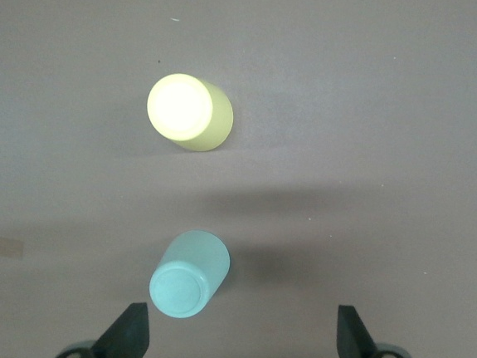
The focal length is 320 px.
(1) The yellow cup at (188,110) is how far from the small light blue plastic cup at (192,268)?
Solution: It comes to 14.0 cm.
